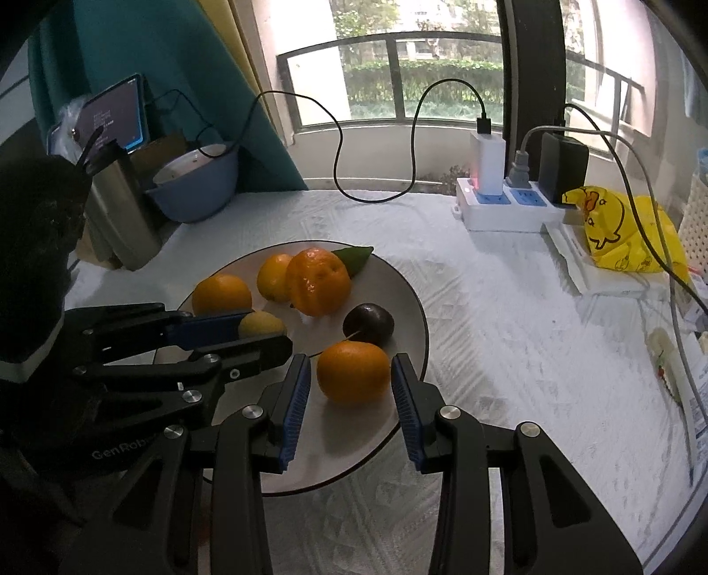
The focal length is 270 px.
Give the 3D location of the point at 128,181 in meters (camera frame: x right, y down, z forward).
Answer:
(-0.269, -0.130, 0.228)

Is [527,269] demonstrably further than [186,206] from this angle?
No

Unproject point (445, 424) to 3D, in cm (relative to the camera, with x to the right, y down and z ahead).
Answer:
(2.9, 4.1, 7.2)

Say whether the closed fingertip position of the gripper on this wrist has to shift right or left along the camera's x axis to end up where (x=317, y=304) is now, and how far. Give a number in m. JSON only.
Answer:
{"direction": "left", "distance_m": 0.021}

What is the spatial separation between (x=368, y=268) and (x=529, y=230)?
0.564 ft

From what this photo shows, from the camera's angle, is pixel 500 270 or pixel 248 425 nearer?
pixel 248 425

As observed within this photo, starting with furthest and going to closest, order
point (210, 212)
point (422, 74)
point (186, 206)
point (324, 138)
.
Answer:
point (324, 138) → point (422, 74) → point (210, 212) → point (186, 206)

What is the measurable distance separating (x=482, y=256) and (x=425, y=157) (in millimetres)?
1606

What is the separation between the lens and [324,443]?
0.12m

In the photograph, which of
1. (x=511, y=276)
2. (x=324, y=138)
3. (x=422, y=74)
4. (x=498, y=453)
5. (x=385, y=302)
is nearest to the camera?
(x=498, y=453)

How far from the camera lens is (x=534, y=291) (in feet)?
0.57

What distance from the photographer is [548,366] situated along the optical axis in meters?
0.13

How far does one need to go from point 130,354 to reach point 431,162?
179.4 cm

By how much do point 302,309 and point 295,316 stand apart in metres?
0.02

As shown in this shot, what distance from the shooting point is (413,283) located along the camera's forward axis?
201 millimetres

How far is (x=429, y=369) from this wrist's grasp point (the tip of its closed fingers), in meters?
0.05

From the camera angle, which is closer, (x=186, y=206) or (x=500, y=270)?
(x=500, y=270)

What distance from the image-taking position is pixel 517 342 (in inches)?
5.83

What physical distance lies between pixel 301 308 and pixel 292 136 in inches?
77.30

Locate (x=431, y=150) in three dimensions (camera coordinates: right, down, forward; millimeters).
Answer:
(508, -872, 1499)

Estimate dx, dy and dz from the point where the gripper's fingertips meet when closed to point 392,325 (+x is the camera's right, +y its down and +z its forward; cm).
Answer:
(2.3, -1.6, 2.1)

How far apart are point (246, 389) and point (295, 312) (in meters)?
0.06

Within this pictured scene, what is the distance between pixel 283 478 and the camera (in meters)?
0.10

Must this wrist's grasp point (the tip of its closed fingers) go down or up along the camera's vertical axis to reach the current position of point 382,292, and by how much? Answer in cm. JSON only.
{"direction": "up", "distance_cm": 3.4}

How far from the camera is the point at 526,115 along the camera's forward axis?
225 mm

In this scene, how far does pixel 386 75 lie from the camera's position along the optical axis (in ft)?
4.34

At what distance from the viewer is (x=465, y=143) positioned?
4.527ft
